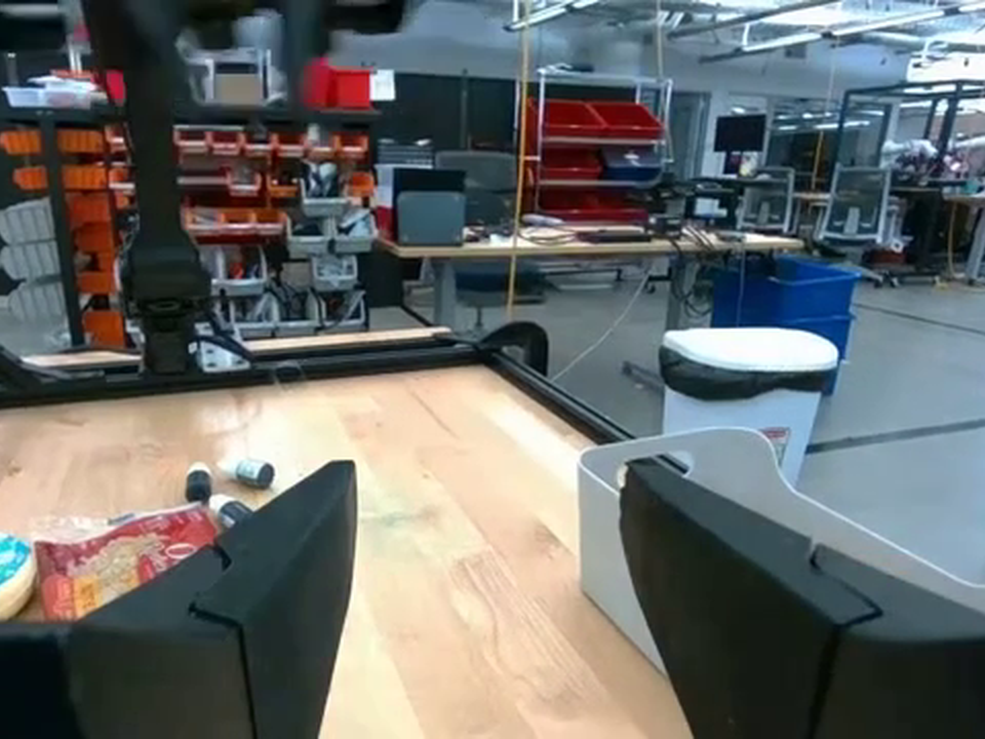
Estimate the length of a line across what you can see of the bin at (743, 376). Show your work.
Real size ≈ 42.5 cm
Opposite edges: (659, 359), (816, 413)
Apparent size = √((816 - 659)² + (413 - 359)²) = 166 px
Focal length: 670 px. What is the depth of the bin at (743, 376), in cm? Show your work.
Distance from the camera = focal length × real size / apparent size = 670 × 42.5 / 166 = 171.5 cm
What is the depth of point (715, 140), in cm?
464.7
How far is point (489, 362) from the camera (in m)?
0.799
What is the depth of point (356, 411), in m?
0.657
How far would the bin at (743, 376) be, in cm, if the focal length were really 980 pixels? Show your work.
Distance from the camera = focal length × real size / apparent size = 980 × 42.5 / 166 = 250.9 cm
